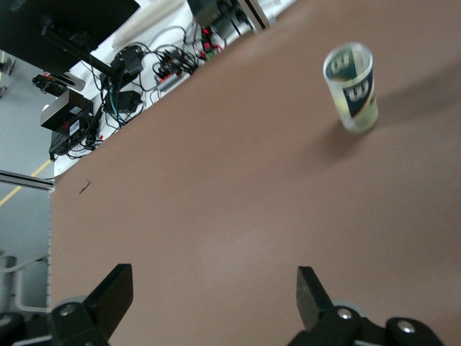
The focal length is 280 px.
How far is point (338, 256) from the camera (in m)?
0.583
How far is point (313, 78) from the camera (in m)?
0.718
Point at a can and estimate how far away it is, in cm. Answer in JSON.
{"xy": [351, 86], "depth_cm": 44.9}
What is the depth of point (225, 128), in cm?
83.4
